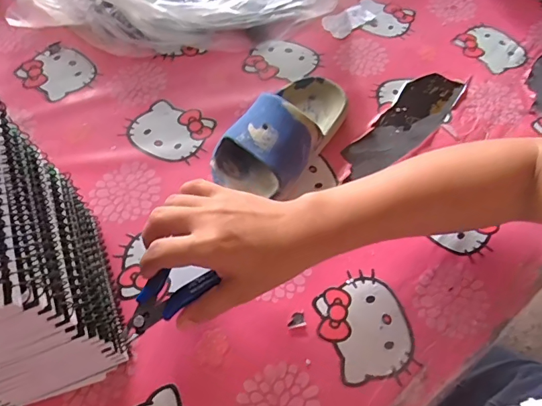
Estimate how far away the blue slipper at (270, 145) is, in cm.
42.7
